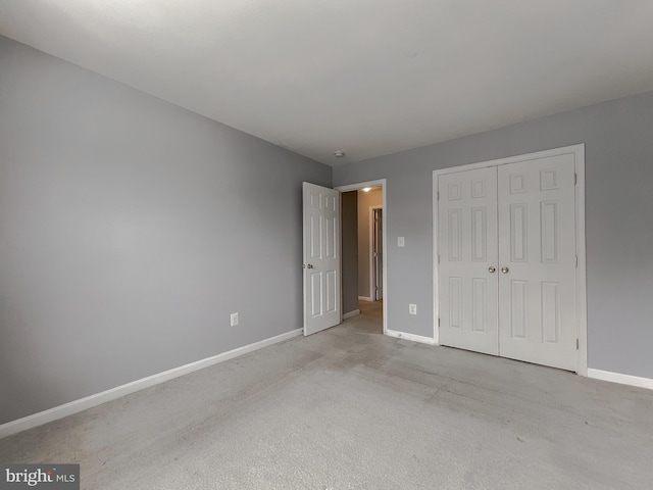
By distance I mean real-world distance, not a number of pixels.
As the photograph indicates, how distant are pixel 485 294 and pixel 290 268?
2234 mm

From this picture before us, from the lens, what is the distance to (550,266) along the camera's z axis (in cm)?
267

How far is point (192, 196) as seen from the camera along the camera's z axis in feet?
8.59

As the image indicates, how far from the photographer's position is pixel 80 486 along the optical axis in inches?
53.4

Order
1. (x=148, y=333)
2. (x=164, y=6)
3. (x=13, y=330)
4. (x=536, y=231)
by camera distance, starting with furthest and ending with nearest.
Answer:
(x=536, y=231), (x=148, y=333), (x=13, y=330), (x=164, y=6)

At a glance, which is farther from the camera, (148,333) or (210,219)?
(210,219)

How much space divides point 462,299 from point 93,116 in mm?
3707

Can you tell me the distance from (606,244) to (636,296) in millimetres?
453

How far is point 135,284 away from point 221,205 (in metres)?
1.04

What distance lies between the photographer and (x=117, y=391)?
2.14 meters

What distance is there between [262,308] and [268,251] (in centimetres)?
66

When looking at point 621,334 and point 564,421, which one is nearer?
point 564,421

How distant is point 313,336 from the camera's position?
11.8 feet

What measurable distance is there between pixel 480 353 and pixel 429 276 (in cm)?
96

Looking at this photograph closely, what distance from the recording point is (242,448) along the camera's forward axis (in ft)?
5.25

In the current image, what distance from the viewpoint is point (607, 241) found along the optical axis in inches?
94.8

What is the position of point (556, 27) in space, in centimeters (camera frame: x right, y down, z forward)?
(129, -122, 159)

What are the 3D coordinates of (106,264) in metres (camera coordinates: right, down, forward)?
(-1.63, 0.15, 2.11)

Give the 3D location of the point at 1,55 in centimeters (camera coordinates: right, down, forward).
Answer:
(-195, -113, 171)

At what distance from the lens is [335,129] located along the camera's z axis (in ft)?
9.71

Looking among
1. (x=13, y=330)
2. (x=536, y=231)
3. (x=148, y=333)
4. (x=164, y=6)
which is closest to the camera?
(x=164, y=6)

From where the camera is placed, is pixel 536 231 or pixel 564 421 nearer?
pixel 564 421

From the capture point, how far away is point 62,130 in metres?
1.93
